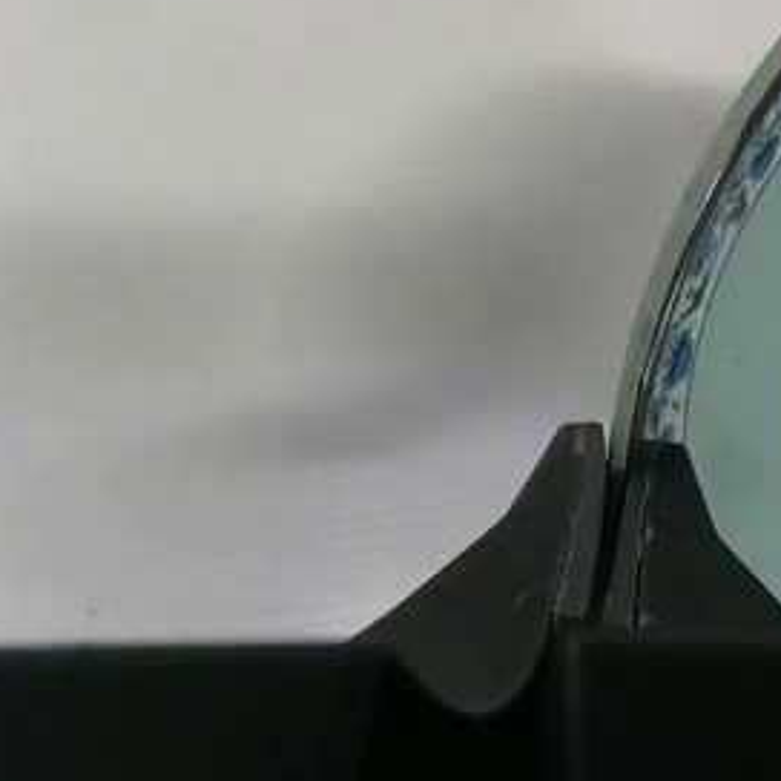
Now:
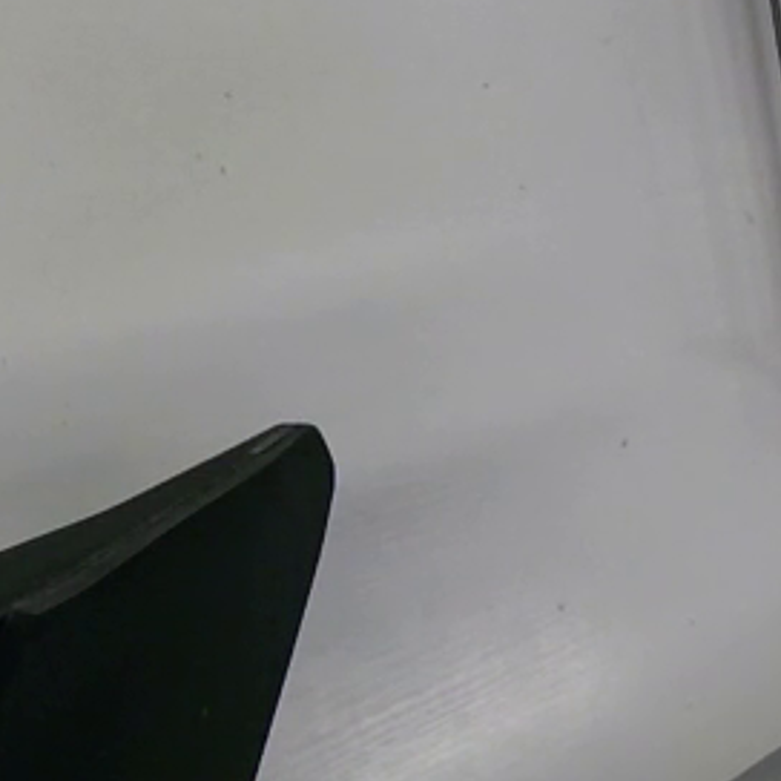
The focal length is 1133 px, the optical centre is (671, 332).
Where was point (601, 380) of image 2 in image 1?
out of view
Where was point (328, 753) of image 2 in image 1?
out of view
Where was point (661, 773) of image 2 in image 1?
out of view
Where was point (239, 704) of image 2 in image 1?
on the gripper
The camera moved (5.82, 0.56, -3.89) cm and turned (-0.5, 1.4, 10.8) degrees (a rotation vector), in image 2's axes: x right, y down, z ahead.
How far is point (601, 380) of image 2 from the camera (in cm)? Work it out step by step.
In image 1: out of view, so can't triangulate
Estimated depth ≈ 38.0 cm
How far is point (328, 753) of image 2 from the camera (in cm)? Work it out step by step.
In image 1: out of view, so can't triangulate
Estimated depth ≈ 31.1 cm
